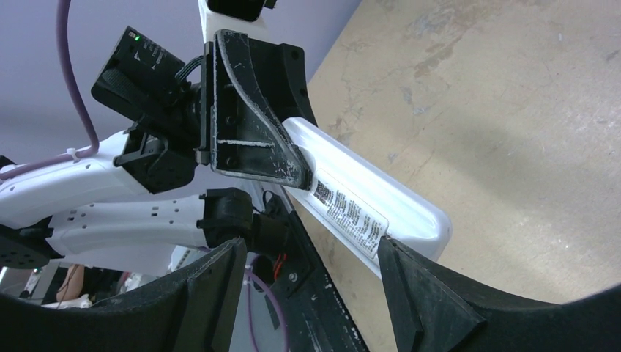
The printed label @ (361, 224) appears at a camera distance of sixteen centimetres.
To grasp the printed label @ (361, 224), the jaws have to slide right.
